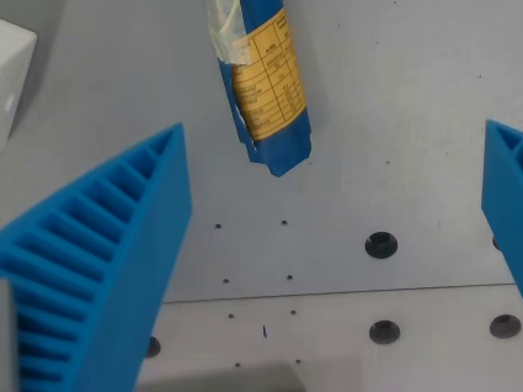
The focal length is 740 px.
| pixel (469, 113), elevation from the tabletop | 0 mm. |
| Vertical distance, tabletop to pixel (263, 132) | 35 mm. |
